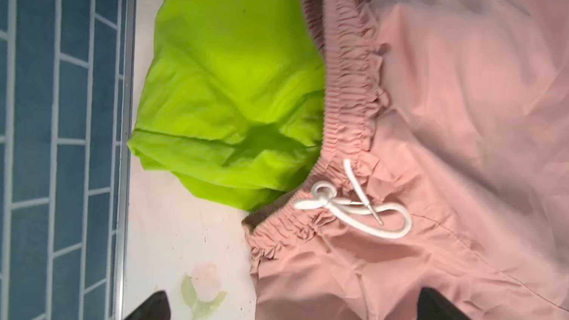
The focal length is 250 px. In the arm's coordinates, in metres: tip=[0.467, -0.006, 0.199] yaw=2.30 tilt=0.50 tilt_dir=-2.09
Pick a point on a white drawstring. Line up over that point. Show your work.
White drawstring: at (340, 206)
Going straight down, the gripper lands at: (316, 213)
Offset right in the image ≈ 0.021 m
Offset up in the image ≈ 0.009 m
Image right, in the arm's axes = (cos(yaw), sin(yaw)) = (cos(2.30), sin(2.30)) = (-0.666, 0.746)
Image up, in the arm's axes = (-sin(yaw), cos(yaw)) = (-0.746, -0.666)
Move = offset right × image right + offset up × image up = 0.021 × (-0.666, 0.746) + 0.009 × (-0.746, -0.666) = (-0.021, 0.010) m
Target = tip + move = (0.467, -0.006) + (-0.021, 0.010) = (0.446, 0.004) m
Length of the move = √((-0.021)² + 0.010²) = 0.023 m
Already lined up (within 0.02 m)? 0.023 ≥ 0.02, so no
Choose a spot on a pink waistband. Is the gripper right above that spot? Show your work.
Pink waistband: at (340, 23)
Going straight down, the gripper lands at: (316, 213)
Offset right in the image ≈ 0.021 m
Offset up in the image ≈ 0.136 m
Image right, in the arm's axes = (cos(yaw), sin(yaw)) = (cos(2.30), sin(2.30)) = (-0.666, 0.746)
Image up, in the arm's axes = (-sin(yaw), cos(yaw)) = (-0.746, -0.666)
Move = offset right × image right + offset up × image up = 0.021 × (-0.666, 0.746) + 0.136 × (-0.746, -0.666) = (-0.115, -0.075) m
Target = tip + move = (0.467, -0.006) + (-0.115, -0.075) = (0.352, -0.081) m
Length of the move = √((-0.115)² + (-0.075)²) = 0.137 m
Lined up (within 0.02 m)? 0.137 ≥ 0.02, so no
